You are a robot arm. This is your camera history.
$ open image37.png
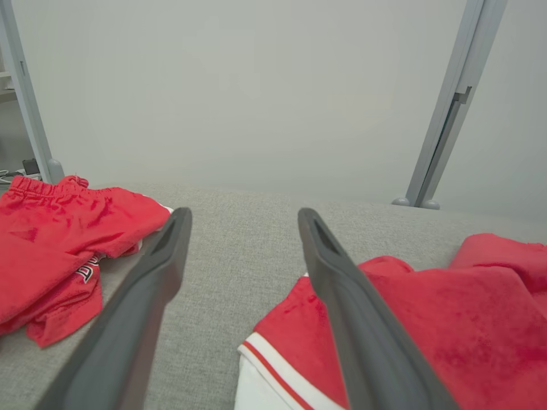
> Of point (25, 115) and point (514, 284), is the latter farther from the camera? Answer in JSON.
{"answer": false}
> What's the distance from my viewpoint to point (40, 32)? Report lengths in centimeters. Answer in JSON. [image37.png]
{"answer_cm": 59.8}
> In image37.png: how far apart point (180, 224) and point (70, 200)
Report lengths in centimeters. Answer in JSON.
{"answer_cm": 26.7}
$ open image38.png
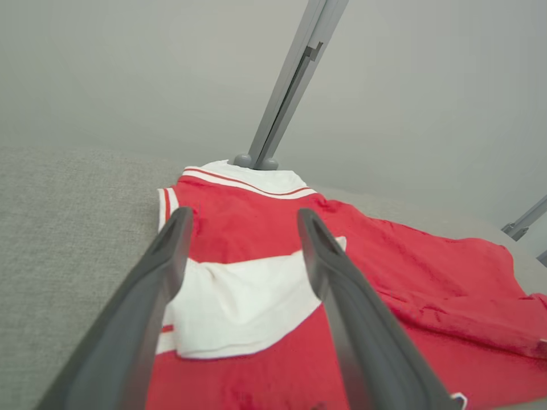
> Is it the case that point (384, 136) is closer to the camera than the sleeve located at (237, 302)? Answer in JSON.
{"answer": false}
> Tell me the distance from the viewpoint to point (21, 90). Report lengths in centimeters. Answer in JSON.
{"answer_cm": 43.5}
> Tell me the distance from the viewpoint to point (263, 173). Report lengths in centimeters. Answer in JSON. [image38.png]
{"answer_cm": 35.9}
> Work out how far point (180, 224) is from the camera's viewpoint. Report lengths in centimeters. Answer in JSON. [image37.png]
{"answer_cm": 9.0}
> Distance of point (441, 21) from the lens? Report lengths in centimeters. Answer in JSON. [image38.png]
{"answer_cm": 53.6}
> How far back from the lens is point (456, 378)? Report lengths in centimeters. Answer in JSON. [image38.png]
{"answer_cm": 20.5}
